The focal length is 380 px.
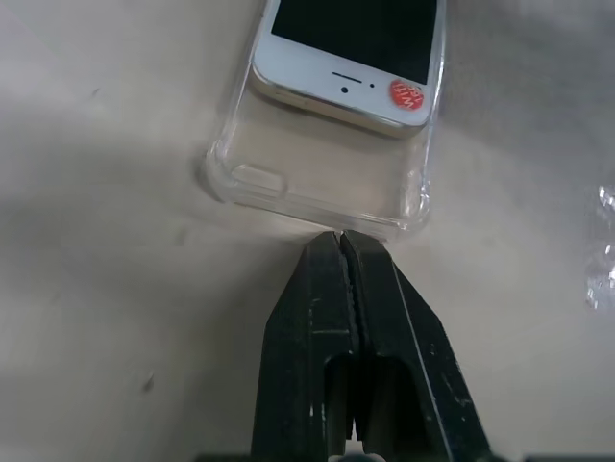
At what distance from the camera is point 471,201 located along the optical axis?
4.54 inches

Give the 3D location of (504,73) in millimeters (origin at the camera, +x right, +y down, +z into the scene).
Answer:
(71, -58, 136)

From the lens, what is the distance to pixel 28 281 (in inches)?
3.39

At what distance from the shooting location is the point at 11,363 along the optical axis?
0.081 m

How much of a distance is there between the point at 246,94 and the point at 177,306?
0.062 m

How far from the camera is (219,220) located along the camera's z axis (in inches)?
3.88

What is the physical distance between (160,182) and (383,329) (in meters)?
0.069

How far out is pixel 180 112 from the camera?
105 mm

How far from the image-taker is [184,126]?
0.104 meters

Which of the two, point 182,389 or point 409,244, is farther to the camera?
point 409,244

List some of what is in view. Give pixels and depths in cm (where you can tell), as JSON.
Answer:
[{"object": "black screen", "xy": [350, 43], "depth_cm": 11.3}, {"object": "thin clear plastic phone case", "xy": [317, 178]}]

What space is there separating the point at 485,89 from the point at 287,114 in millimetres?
73

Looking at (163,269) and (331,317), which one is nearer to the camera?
(331,317)

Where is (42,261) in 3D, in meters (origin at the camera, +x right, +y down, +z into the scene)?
(-0.062, 0.007, 0.088)

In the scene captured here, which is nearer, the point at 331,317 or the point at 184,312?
the point at 331,317

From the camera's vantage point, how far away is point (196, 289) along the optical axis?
92mm

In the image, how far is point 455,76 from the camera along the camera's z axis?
13.0cm

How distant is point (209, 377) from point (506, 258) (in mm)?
90
